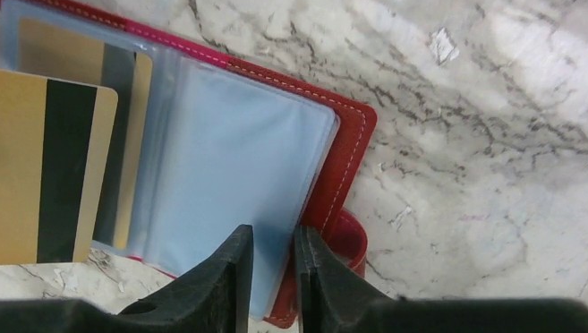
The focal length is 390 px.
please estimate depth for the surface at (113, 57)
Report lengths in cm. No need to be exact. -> The distance from the camera to the surface at (113, 57) is 15 centimetres.
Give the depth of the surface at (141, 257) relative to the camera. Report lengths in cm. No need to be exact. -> From where the picture was taken, the surface at (141, 257) is about 18 centimetres away.
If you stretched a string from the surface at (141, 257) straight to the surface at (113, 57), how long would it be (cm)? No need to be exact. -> The segment joining the surface at (141, 257) and the surface at (113, 57) has a length of 9 centimetres.
